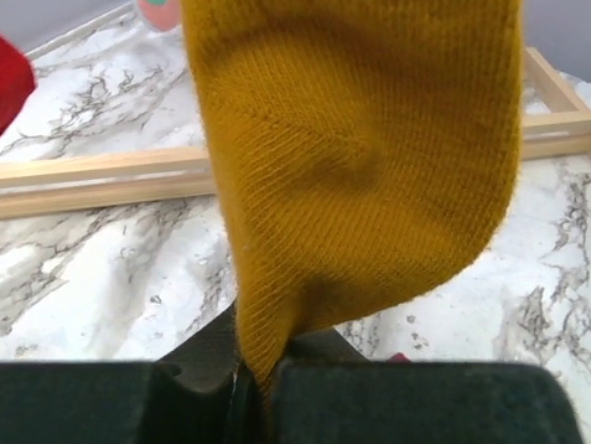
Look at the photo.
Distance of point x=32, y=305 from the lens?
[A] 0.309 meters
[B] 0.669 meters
[A] 0.309 meters
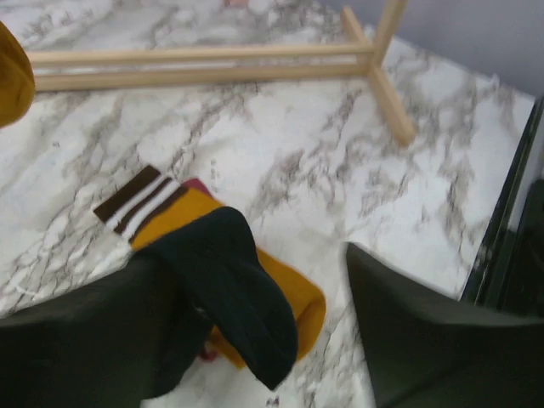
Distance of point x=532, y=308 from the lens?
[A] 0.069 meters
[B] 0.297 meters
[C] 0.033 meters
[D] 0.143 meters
[B] 0.297 meters
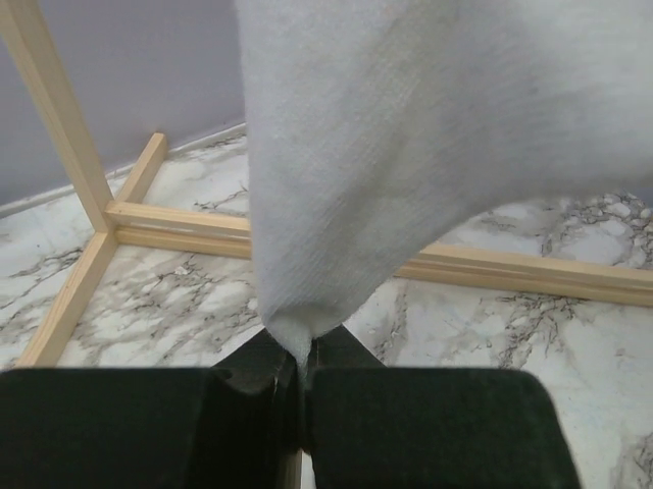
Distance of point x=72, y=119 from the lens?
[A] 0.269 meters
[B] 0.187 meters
[A] 0.269 meters
